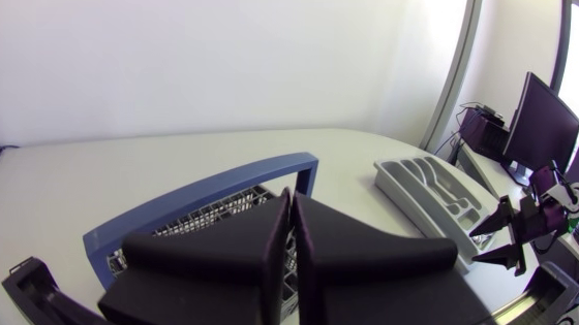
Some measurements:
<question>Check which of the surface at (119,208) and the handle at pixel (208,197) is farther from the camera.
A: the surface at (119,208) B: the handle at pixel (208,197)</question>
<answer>A</answer>
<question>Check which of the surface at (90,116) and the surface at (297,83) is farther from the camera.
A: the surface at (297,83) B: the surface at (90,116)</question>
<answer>A</answer>
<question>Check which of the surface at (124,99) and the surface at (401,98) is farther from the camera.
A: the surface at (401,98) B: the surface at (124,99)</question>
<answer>A</answer>
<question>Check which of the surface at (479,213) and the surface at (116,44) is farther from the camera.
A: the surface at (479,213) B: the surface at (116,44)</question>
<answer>A</answer>
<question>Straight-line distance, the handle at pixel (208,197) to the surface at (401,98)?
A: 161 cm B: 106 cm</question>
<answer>B</answer>
